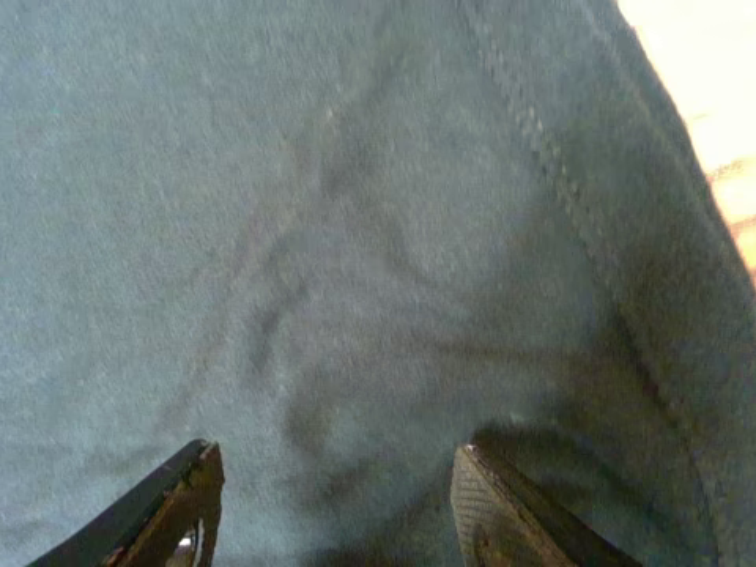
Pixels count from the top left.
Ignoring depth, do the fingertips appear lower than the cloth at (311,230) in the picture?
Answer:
yes
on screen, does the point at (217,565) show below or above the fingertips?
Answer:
below
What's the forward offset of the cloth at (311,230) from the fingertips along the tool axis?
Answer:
~4.4 cm
